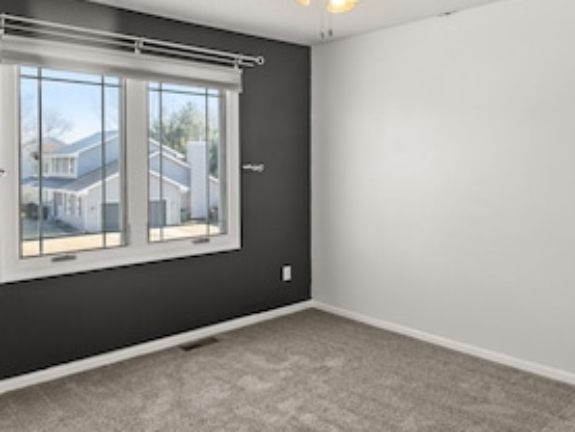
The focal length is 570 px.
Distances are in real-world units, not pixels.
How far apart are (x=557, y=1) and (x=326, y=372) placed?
268 centimetres

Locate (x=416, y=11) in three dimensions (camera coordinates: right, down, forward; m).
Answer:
(0.90, -1.42, 3.75)

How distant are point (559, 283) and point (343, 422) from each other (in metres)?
1.50

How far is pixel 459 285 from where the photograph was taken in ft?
12.7

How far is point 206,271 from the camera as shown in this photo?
4512mm

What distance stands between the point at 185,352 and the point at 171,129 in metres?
1.57

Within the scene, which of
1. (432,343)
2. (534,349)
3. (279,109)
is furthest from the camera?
(279,109)

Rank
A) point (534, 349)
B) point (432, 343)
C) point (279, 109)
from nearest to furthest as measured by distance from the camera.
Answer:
point (534, 349), point (432, 343), point (279, 109)

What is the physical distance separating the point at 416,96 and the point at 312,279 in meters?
1.95

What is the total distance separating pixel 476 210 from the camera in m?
3.71

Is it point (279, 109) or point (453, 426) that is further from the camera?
point (279, 109)

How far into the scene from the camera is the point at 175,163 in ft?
14.4

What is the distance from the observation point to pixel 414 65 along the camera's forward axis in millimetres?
4067

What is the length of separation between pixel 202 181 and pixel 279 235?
0.81 metres

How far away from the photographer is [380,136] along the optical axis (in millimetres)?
4399

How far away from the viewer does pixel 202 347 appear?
167 inches

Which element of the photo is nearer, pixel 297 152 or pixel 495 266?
pixel 495 266

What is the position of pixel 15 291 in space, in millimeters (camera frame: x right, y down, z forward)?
(-1537, 423, 3773)

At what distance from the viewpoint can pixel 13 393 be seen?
3.71m

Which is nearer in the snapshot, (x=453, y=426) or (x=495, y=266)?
(x=453, y=426)

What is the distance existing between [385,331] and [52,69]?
2.88m

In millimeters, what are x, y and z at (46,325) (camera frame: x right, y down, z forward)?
(-1404, 642, 3885)

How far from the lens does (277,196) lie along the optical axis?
16.0 feet
